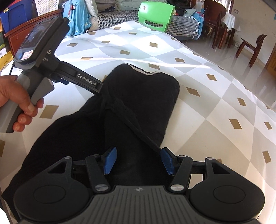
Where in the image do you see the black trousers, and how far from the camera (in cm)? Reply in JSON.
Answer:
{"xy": [138, 96], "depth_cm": 27.9}

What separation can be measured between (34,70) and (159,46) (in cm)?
63.3

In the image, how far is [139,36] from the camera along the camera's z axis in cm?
64.2

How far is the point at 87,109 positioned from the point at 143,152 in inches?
6.50

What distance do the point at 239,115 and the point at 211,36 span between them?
2.913 meters

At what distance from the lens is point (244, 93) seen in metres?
0.449

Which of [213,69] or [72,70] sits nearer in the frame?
[72,70]

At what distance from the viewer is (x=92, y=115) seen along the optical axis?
240 mm

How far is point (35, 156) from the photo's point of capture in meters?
0.172

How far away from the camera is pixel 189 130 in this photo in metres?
0.265

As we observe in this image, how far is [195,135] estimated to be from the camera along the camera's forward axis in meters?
0.259

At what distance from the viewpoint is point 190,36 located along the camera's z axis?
54.89 inches

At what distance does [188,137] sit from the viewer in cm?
25.5

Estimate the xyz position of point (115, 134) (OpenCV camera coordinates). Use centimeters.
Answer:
(-2.8, 1.8, 15.5)

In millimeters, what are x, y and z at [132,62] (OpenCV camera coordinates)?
(-23, -203, 425)

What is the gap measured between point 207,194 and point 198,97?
36.8 centimetres

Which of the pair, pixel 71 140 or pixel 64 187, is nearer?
pixel 64 187

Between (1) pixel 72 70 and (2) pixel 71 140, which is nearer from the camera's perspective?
(1) pixel 72 70
